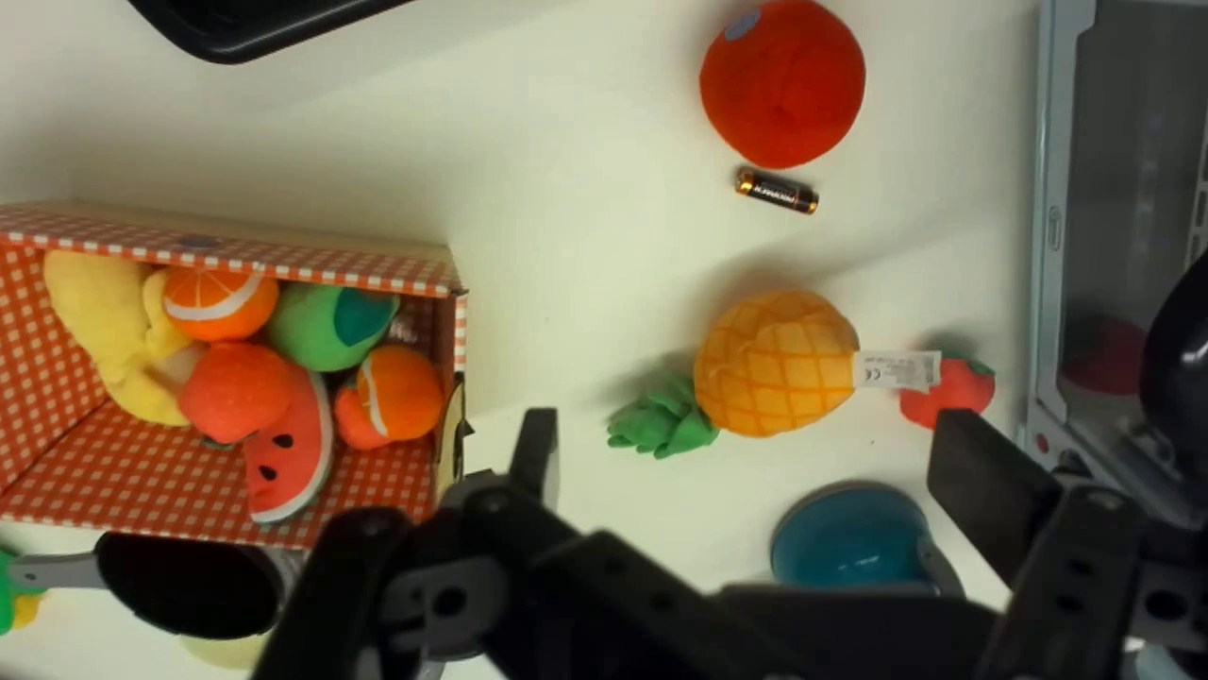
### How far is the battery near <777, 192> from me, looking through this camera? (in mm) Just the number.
408

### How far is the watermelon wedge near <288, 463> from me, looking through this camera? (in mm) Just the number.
408

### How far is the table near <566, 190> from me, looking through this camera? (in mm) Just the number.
419

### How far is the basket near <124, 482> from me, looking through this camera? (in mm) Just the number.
423

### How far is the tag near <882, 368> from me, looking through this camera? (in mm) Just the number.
397

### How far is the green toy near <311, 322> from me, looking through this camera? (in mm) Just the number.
376

